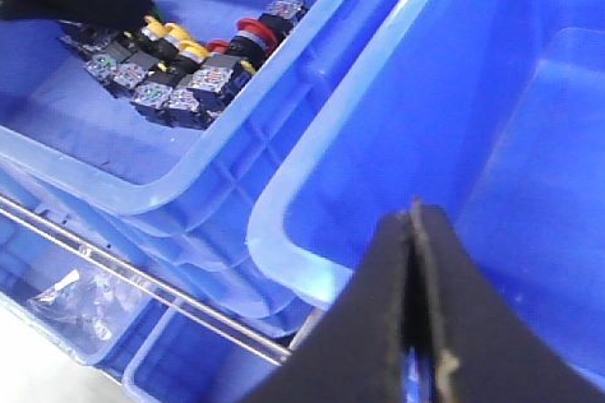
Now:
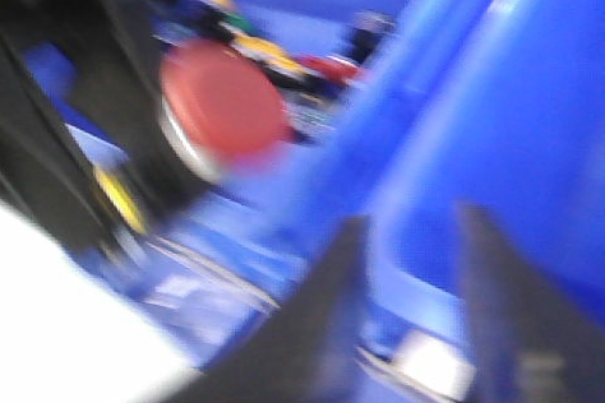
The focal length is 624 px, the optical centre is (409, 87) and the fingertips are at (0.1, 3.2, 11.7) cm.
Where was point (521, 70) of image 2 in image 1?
[428, 59]
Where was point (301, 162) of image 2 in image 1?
[196, 141]
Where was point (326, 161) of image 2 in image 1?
[222, 141]
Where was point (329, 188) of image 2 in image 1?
[225, 166]
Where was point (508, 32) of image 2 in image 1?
[416, 20]
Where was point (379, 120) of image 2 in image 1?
[284, 102]
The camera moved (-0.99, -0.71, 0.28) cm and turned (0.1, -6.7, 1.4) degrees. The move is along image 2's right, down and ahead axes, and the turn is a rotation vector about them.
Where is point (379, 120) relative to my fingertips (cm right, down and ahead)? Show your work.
Same point in image 1: (284, 102)
Lens distortion: small
Without the rotation = (284, 102) rotated by (-0.1, 6.7, -1.4) degrees = (359, 105)
Shift in x = 359 - 379 = -20 px
Pixels from centre = 359 - 409 = -50 px
Depth = (focal length · move right - pixels from centre · move ahead) / shift = (624 · (-0.99) - (-50) · 0.28) / (-20) = (-617.76 - (-14)) / (-20) = -603.76 / (-20) = 30.2 cm
Right of the camera = (x - centre x) · depth / focal length = (379 - 409) · 30.2 / 624 = -1.5 cm
Down from the camera = (y - centre y) · depth / focal length = (120 - 87) · 30.2 / 624 = 1.6 cm
Offset = (right, down, depth) - fingertips = (-1.5, 1.6, 30.2) - (0.1, 3.2, 11.7) = (-1.6, -1.6, 18.5) cm
Would closing now pinch that exact spot? no
